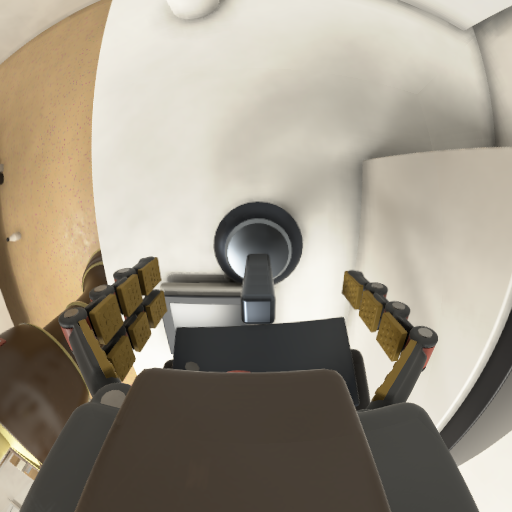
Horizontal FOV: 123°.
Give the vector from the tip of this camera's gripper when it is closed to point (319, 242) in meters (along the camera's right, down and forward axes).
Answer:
(0.082, -0.037, 0.125)

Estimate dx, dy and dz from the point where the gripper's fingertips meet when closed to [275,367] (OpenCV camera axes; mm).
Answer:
(14, 44, -41)

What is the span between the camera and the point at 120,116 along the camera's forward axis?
242mm

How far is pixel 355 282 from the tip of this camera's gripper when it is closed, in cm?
7.1

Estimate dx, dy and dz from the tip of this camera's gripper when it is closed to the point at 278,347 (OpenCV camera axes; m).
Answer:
(0.016, 0.034, -0.033)

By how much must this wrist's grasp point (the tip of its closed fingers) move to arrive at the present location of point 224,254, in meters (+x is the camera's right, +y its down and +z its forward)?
(-0.035, -0.022, 0.113)

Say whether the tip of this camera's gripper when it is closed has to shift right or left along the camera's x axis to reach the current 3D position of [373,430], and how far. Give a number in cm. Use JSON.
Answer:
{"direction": "right", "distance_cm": 2.7}

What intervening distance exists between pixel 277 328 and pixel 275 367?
25 mm

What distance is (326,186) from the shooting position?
271 mm

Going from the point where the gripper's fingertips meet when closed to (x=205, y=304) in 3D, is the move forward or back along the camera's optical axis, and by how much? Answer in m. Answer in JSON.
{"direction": "forward", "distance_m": 0.119}

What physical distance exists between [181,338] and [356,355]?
11.0 cm

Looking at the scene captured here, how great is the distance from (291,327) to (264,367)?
0.03 meters

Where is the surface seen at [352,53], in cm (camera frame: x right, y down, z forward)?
(12.6, -26.4, 21.4)

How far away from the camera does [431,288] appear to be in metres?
0.14

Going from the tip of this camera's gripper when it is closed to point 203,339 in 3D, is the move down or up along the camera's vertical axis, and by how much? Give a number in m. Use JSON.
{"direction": "down", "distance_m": 0.032}

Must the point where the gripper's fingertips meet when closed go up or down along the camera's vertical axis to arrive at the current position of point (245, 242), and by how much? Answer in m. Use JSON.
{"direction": "up", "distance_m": 0.035}

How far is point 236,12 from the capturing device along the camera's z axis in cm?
19.7

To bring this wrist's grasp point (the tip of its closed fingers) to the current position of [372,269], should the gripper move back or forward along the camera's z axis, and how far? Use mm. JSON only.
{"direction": "forward", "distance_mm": 82}

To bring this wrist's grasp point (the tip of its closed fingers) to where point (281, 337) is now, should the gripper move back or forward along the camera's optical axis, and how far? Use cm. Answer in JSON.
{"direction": "back", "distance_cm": 3.0}

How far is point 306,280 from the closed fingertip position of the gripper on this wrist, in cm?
15.7
